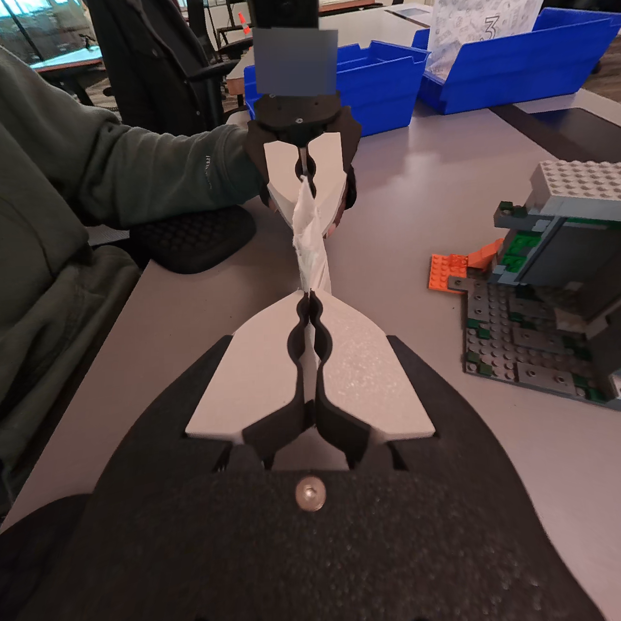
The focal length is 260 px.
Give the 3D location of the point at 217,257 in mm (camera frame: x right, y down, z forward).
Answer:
(-108, -62, 303)

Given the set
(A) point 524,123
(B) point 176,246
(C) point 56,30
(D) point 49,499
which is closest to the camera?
(D) point 49,499

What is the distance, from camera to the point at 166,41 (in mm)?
1063

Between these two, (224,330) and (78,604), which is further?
(224,330)

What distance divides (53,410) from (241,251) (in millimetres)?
225

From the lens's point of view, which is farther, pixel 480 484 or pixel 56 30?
pixel 56 30

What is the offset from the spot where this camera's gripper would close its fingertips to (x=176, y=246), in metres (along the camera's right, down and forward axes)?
(-0.157, -0.066, 0.160)

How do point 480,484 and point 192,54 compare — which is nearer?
point 480,484

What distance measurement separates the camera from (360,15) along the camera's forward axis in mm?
1232

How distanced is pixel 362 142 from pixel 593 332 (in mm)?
449

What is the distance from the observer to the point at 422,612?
37 mm

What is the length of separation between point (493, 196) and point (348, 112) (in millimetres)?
234

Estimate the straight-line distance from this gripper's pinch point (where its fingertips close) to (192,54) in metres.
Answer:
1.71

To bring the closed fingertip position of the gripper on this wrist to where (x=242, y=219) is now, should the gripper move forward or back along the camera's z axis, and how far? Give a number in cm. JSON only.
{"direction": "forward", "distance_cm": 18.9}

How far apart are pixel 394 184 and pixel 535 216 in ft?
0.74

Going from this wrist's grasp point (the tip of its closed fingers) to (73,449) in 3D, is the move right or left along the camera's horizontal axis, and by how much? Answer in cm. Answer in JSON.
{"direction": "left", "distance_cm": 17.4}

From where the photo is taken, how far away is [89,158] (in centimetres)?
30.7

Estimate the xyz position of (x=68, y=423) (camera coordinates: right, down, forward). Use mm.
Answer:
(-190, 89, 204)

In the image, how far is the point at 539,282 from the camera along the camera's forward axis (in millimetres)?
224

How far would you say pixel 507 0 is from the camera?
19.43 inches

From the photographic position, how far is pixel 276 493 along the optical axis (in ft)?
0.16

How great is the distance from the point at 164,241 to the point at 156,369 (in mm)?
165

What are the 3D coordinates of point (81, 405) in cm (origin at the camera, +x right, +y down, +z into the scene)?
(-18.7, 7.7, 21.3)

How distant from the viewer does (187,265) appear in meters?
0.29

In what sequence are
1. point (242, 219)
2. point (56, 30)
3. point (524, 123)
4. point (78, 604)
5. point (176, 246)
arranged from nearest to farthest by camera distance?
1. point (78, 604)
2. point (176, 246)
3. point (242, 219)
4. point (524, 123)
5. point (56, 30)

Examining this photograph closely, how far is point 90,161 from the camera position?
0.31 meters
